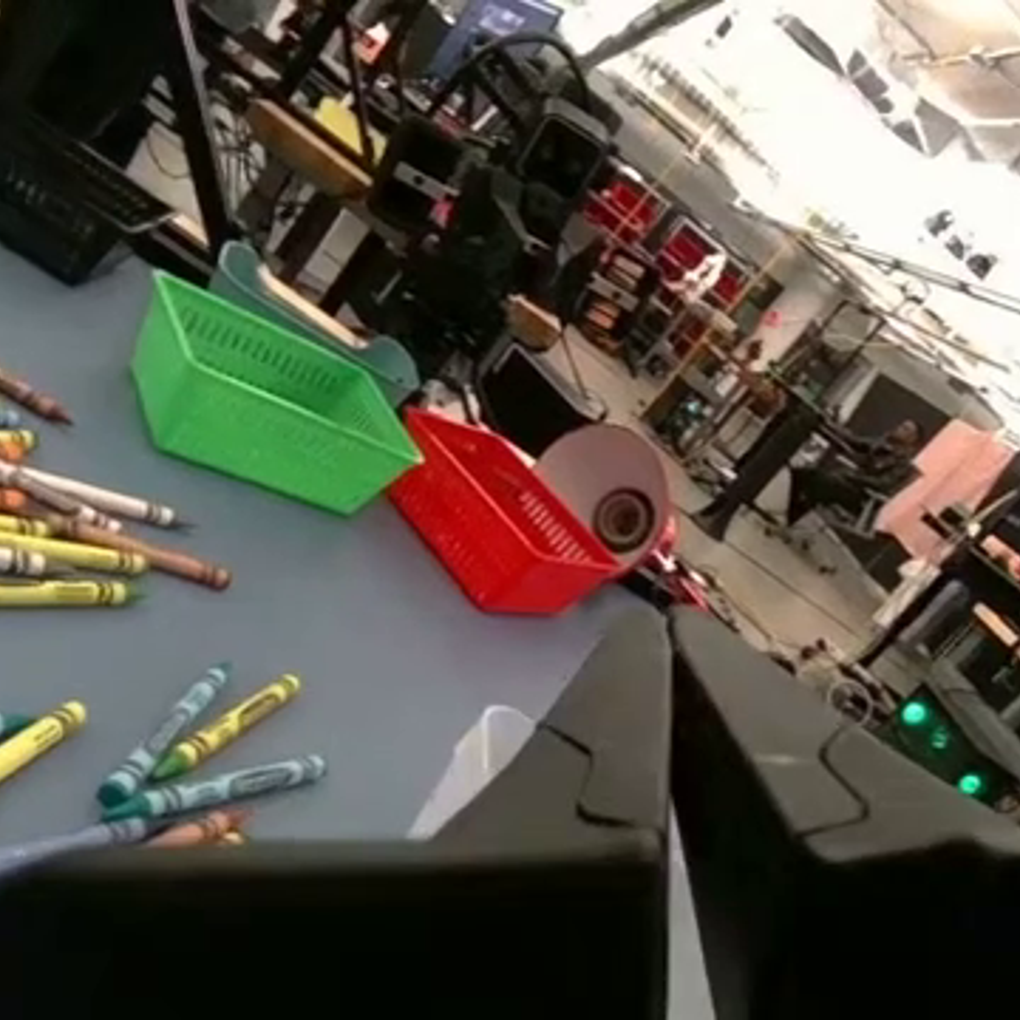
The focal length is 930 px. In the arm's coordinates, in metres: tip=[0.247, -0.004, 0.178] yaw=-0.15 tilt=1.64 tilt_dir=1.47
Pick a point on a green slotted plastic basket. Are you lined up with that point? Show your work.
Green slotted plastic basket: pixel (267, 409)
Where the gripper would land if lowered vertically: below the image
Offset right in the image ~ -0.109 m
Offset up in the image ~ 0.386 m
Image right, in the arm's axes = (cos(yaw), sin(yaw)) = (cos(-0.15), sin(-0.15)) = (0.989, -0.149)
Image up, in the arm's axes = (-sin(yaw), cos(yaw)) = (0.149, 0.989)
Move = offset right * image right + offset up * image up = -0.109 * (0.989, -0.149) + 0.386 * (0.149, 0.989) = (-0.050, 0.398) m
Target = tip + move = (0.247, -0.004) + (-0.050, 0.398) = (0.197, 0.394) m
Distance to move = sqrt((-0.050)**2 + 0.398**2) = 0.401 m
Lined up (within 0.02 m)? 0.401 >= 0.02, so no
